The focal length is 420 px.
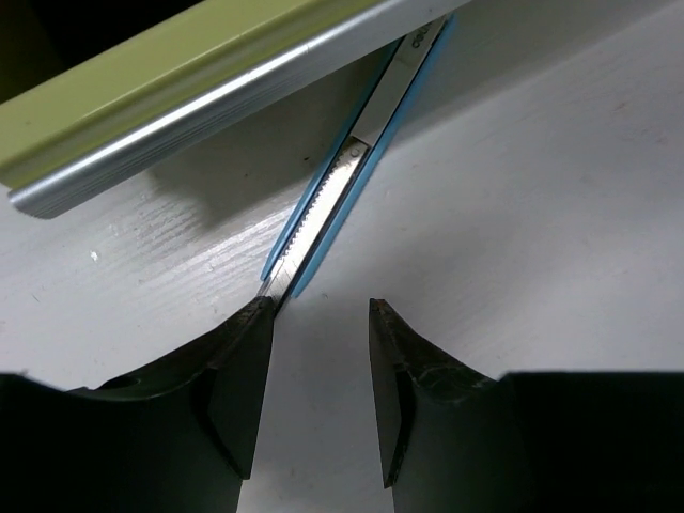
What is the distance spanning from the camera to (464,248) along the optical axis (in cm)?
16.7

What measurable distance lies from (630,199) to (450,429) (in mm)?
167

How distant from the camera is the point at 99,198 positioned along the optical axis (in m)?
0.161

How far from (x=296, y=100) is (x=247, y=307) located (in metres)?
0.084

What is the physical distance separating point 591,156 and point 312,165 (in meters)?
0.113

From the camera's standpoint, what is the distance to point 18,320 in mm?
161

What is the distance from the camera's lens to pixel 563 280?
169mm

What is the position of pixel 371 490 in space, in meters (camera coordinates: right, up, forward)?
(0.015, -0.092, 0.168)

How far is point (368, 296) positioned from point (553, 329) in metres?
0.077

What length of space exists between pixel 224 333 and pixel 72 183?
49 mm

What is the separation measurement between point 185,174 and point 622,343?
0.618ft

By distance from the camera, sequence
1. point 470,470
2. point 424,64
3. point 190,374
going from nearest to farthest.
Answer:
point 470,470
point 190,374
point 424,64

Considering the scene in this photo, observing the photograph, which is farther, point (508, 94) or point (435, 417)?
point (508, 94)

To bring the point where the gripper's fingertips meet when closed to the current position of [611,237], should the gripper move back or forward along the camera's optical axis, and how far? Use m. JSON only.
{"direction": "forward", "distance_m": 0.020}

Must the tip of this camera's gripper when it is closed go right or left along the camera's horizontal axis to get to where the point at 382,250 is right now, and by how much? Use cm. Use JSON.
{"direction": "right", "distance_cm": 2.4}

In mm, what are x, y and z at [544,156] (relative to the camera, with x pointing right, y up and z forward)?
(85, 42, 167)

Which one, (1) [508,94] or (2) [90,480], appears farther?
(1) [508,94]

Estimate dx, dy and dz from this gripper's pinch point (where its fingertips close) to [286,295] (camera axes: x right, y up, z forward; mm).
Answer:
(-13, 3, 14)

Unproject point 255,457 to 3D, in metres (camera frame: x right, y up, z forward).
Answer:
(-0.031, -0.078, 0.166)

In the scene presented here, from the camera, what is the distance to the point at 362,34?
0.095 metres

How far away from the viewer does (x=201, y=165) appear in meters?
0.162

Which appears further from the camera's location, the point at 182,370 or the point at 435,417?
the point at 182,370

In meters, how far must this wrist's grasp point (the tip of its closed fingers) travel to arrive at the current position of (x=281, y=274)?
0.023

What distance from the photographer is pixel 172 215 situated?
162mm

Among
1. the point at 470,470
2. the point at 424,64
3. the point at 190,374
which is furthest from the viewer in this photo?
the point at 424,64

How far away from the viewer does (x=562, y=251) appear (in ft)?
0.552

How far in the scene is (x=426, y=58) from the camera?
0.159 metres
